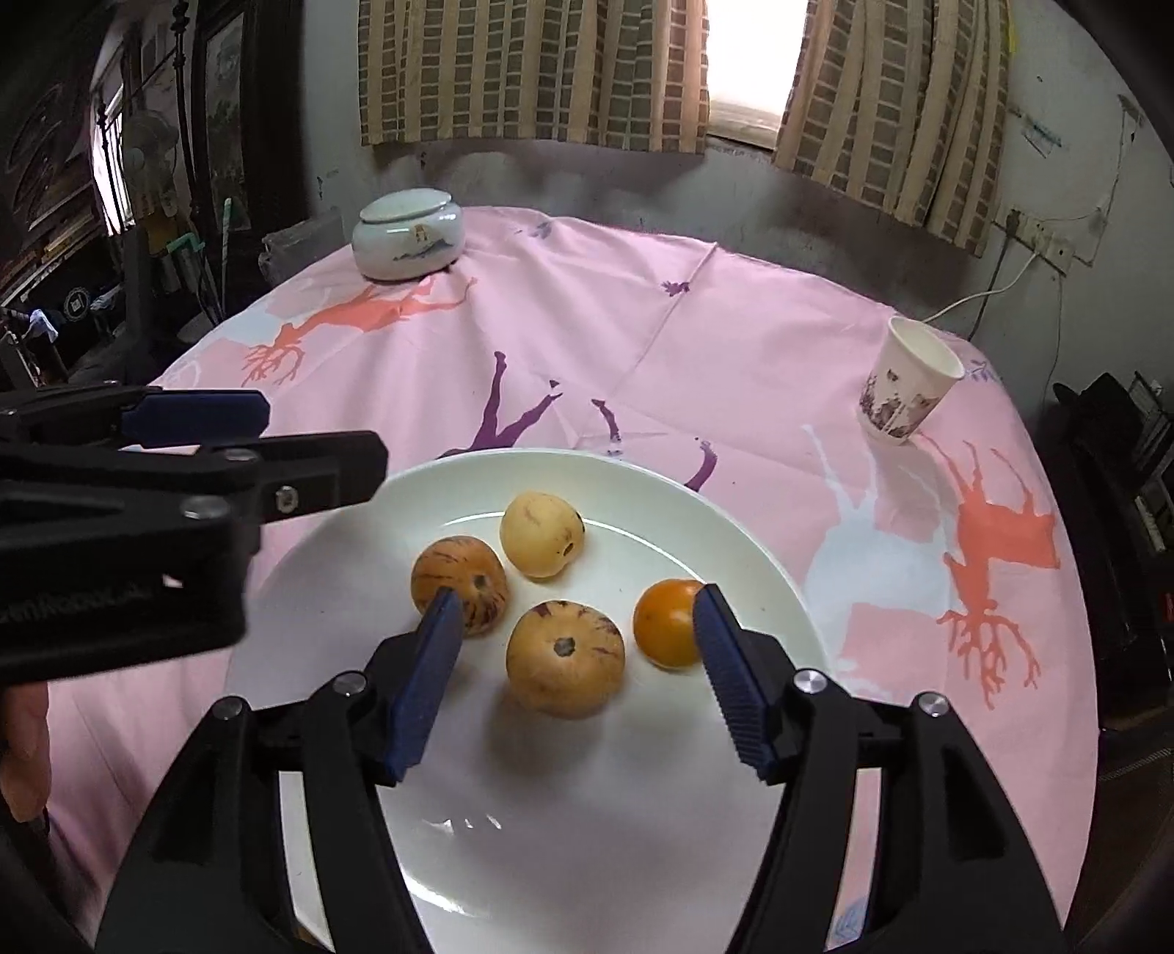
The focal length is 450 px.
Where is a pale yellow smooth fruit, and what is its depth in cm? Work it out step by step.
Location: (541, 533)
Edges: (510, 503), (570, 564)
Size in pixels = √((570 − 510)² + (564 − 503)²) = 86 px
Actual size ≈ 3.8 cm
Distance = focal length × actual size ÷ size in pixels = 450 × 3.8 ÷ 86 = 19.9 cm
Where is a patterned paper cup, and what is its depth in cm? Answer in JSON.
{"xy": [910, 392], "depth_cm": 25.5}
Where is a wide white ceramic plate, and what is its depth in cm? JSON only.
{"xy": [734, 529], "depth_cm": 20.1}
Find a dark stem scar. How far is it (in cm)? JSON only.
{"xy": [565, 646], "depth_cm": 15.8}
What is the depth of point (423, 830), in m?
0.131
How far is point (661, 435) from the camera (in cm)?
28.7
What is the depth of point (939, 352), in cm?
25.7
